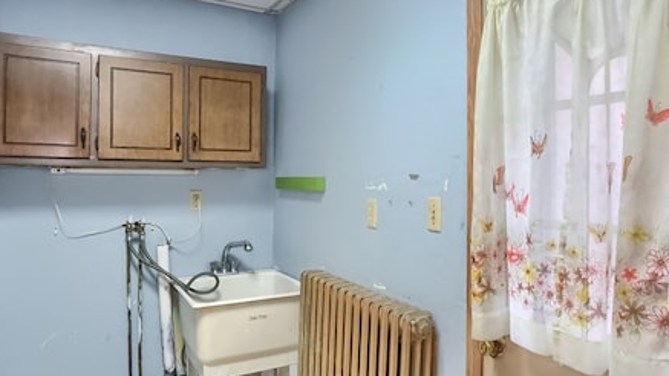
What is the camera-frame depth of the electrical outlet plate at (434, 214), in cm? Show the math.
Opposite edges: (434, 196), (434, 232)
Real span across the view ≈ 12.9 cm
Apparent span = 232 − 196 = 36 px
Focal length ≈ 470 px
Depth = focal length × real span ÷ apparent span = 470 × 12.9 ÷ 36 = 168.4 cm
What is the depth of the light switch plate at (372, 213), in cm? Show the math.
Opposite edges: (372, 197), (372, 229)
Real span across the view ≈ 13.5 cm
Apparent span = 229 − 197 = 32 px
Depth = focal length × real span ÷ apparent span = 470 × 13.5 ÷ 32 = 198.3 cm
